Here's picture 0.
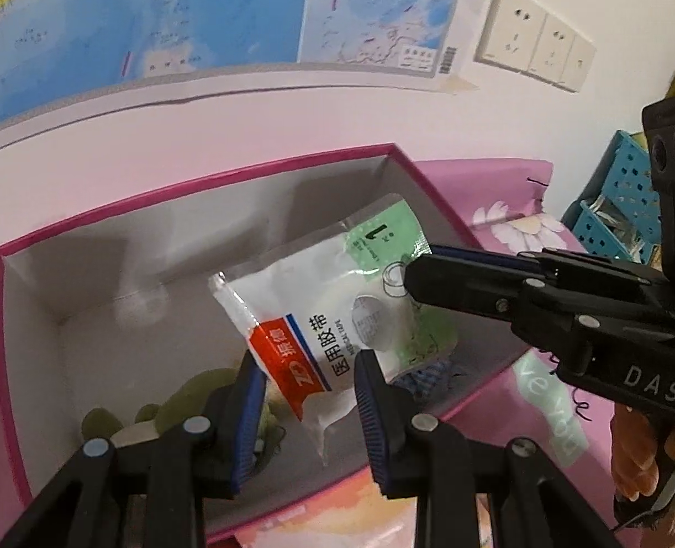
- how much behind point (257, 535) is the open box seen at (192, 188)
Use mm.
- 56 millimetres
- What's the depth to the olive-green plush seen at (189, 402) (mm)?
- 147 millimetres
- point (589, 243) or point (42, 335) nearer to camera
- Point (42, 335)
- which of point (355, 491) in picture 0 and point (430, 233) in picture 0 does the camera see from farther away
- Point (430, 233) in picture 0
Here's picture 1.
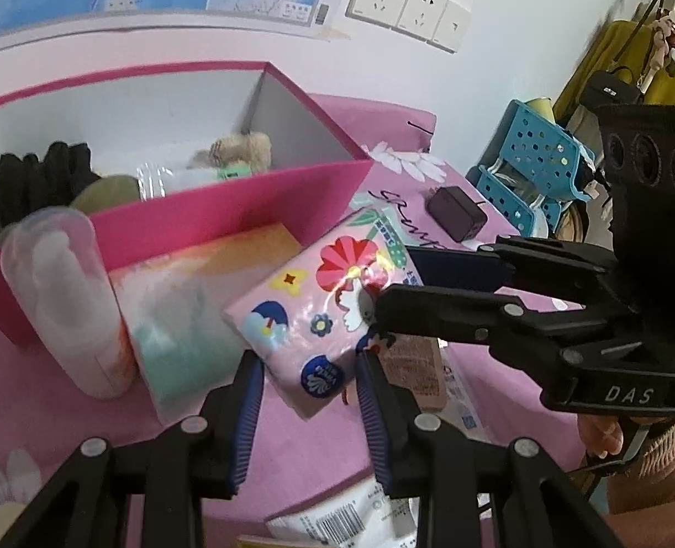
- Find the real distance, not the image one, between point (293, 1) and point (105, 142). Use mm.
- 249 millimetres
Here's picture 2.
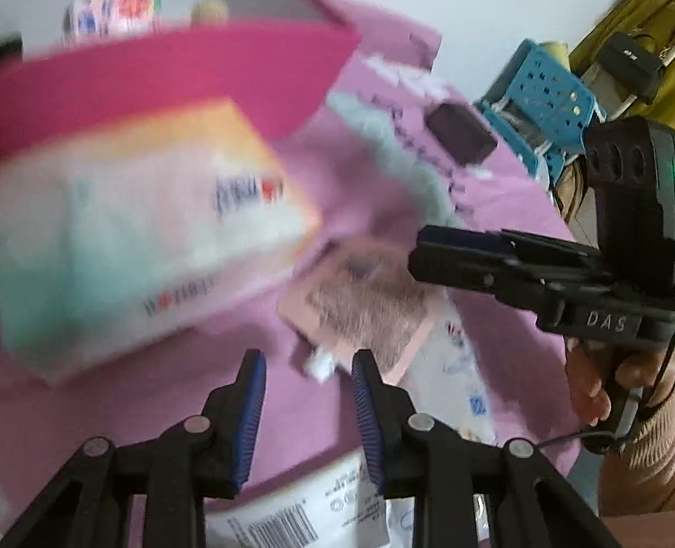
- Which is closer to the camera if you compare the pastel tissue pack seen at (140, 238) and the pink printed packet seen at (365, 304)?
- The pastel tissue pack
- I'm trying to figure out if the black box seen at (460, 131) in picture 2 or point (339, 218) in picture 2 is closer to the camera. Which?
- Point (339, 218) in picture 2
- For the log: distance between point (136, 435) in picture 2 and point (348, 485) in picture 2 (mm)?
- 93 millimetres
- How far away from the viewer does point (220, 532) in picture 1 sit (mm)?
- 135 millimetres
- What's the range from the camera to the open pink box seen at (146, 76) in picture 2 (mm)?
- 106 millimetres
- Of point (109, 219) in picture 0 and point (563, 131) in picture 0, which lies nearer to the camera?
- Point (109, 219) in picture 0
